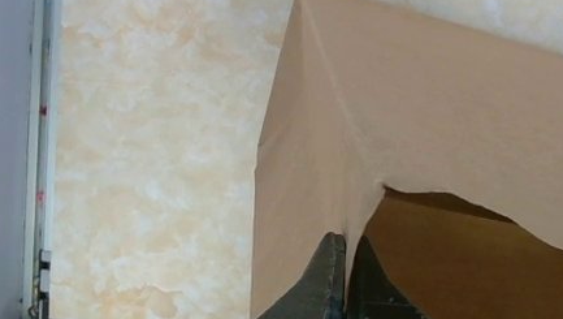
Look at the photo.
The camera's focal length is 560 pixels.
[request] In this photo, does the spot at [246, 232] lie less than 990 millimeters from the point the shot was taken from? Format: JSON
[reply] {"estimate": true}
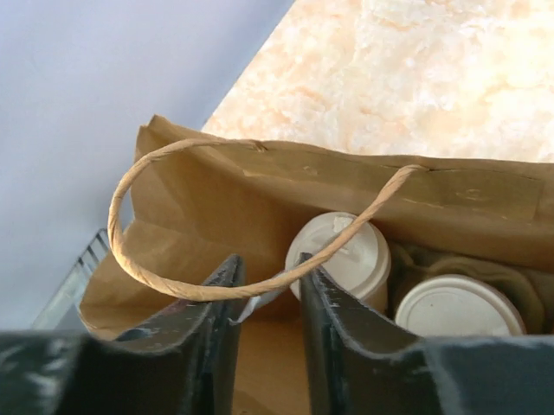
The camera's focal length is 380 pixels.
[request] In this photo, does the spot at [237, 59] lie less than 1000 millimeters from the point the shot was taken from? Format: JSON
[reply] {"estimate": true}
